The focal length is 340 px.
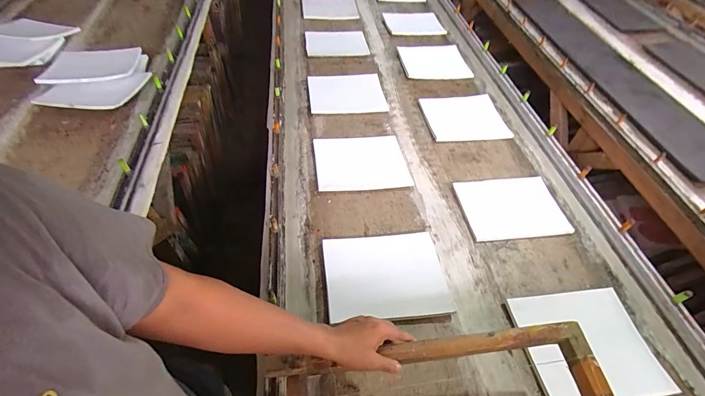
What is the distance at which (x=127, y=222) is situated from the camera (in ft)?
1.213

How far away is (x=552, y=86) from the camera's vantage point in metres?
1.430

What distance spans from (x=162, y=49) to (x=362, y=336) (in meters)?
1.184

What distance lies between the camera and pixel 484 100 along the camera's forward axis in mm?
1169

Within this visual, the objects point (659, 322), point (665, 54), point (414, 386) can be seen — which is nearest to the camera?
point (414, 386)

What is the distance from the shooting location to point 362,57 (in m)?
1.303

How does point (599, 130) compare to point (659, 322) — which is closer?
point (659, 322)

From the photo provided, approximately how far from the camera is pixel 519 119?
1134mm

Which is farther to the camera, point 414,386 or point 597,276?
point 597,276

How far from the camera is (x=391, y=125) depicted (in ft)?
3.614

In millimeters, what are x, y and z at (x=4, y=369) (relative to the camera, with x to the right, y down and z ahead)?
(-207, 102, 200)

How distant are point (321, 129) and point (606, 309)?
847mm

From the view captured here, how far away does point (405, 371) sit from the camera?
0.645m

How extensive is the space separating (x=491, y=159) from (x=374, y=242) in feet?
1.560

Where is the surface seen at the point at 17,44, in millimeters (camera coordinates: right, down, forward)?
(-1028, -470, 1029)

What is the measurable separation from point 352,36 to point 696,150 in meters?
1.263

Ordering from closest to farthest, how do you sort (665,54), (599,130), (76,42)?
1. (76,42)
2. (599,130)
3. (665,54)

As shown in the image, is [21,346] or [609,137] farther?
[609,137]

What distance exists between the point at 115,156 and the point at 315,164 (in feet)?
1.724

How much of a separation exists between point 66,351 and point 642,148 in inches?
58.00

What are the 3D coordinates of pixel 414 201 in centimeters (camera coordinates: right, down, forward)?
(16.9, 0.9, 91.3)

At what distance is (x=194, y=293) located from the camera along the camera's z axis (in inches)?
16.75

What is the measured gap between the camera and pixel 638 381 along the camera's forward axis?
2.114ft
